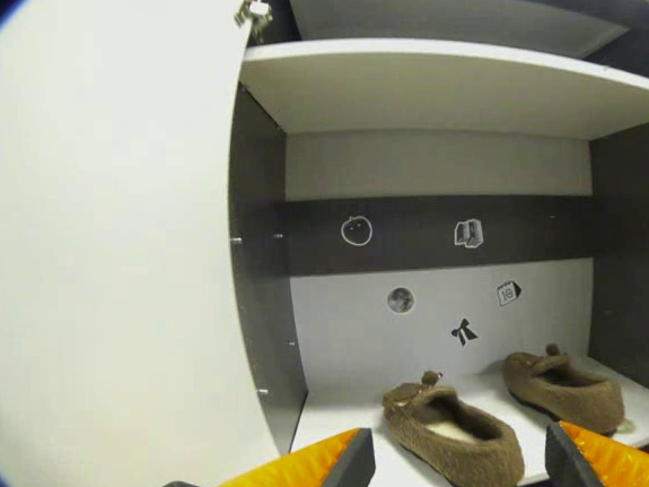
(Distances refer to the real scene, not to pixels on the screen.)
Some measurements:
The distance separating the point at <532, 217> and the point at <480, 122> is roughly 7.4 inches.
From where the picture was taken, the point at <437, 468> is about 11.0 inches away.
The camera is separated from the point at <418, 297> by 20.3 inches.
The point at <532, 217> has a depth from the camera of 19.1 inches.
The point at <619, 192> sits 15.8 inches from the camera.
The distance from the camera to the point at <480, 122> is 17.6 inches.
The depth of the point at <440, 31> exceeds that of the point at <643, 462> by 15.5 inches.
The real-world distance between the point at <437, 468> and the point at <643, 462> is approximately 10.8 inches.
